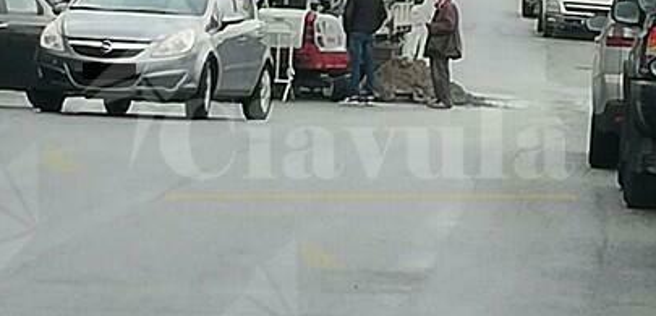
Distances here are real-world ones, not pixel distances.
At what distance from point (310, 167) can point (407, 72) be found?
1889 cm

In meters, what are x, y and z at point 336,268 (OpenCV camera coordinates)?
(0.04, 0.57, 12.22)

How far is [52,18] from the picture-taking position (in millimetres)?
25546

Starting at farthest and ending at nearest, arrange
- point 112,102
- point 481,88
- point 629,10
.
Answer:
point 481,88 > point 112,102 > point 629,10

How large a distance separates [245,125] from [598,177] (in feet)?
18.0

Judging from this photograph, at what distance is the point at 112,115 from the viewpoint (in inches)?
960

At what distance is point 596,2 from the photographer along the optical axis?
49.9 m

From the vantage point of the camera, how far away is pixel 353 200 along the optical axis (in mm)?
15798

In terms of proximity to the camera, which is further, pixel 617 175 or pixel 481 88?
pixel 481 88

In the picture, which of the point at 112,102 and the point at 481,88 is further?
the point at 481,88

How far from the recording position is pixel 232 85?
24.7m

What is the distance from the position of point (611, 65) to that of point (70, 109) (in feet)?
32.6

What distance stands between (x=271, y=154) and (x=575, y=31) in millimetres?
32983

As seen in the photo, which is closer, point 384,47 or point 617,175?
point 617,175

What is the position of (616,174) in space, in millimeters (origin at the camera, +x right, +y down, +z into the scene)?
(2318, 130, 18797)

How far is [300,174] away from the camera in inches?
693

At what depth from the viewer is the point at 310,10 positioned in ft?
114

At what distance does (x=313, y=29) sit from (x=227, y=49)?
27.7ft

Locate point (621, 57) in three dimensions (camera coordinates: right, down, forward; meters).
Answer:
(2.17, -0.74, 17.32)

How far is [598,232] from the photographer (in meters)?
14.4

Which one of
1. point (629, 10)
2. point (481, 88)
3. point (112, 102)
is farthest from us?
point (481, 88)

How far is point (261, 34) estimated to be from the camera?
25818 millimetres

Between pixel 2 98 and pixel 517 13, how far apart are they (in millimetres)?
36391
